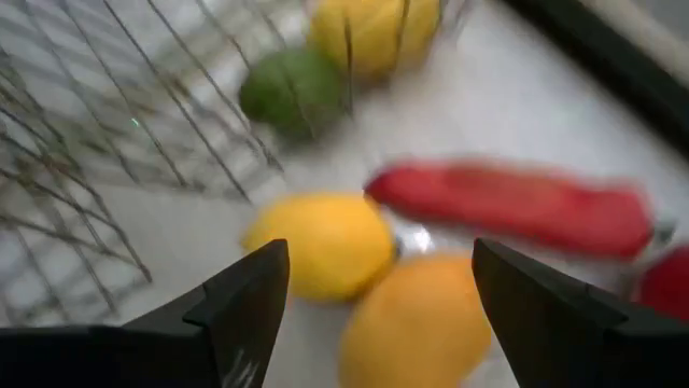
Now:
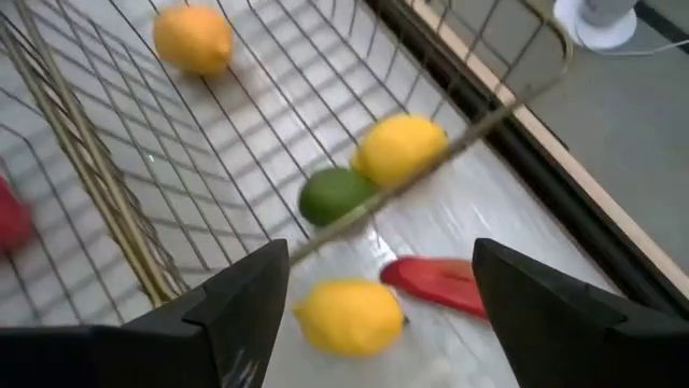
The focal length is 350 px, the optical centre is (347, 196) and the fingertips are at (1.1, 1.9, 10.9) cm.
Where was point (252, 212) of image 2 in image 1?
[198, 132]
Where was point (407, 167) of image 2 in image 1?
[385, 44]
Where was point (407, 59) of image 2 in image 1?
out of view
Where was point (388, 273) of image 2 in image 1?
[374, 186]
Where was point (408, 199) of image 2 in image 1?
[399, 91]
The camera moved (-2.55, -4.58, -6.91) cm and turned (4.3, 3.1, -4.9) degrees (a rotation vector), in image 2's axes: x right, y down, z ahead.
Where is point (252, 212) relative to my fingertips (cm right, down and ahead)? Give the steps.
Match in image 1: (198, 132)
Lens distortion: small
Without the rotation = (198, 132) rotated by (-4.3, -3.1, 4.9) degrees = (182, 144)
Parallax in x = 182 − 252 = -70 px
Pixels from centre = 182 − 347 = -165 px
Depth = (focal length × move right − pixels from centre × move ahead) ÷ parallax = (350 × (-2.55) − (-165) × (-6.91)) ÷ (-70) = (-892.5 − 1140.15) ÷ (-70) = -2032.65 ÷ (-70) = 29.0 cm
Right of the camera = (x − centre x) × depth ÷ focal length = (252 − 347) × 29.0 ÷ 350 = -7.9 cm
Down from the camera = (y − centre y) × depth ÷ focal length = (212 − 196) × 29.0 ÷ 350 = 1.3 cm
From the fingertips = (right, down, depth) − fingertips = (-7.9, 1.3, 29.0) − (1.1, 1.9, 10.9) = (-9.0, -0.6, 18.1) cm
Is that point where the fingertips would close? no
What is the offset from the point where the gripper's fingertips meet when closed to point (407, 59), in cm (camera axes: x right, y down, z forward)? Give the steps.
Match in image 1: out of view, so can't triangulate
Depth ≈ 32.4 cm
Right of the camera = (x − centre x) × depth ÷ focal length = (407 − 347) × 32.4 ÷ 350 = 5.6 cm
Down from the camera = (y − centre y) × depth ÷ focal length = (59 − 196) × 32.4 ÷ 350 = -12.7 cm
From the fingertips = (right, down, depth) − fingertips = (5.6, -12.7, 32.4) − (1.1, 1.9, 10.9) = (4.5, -14.6, 21.5) cm
Is that point where the fingertips would close? no
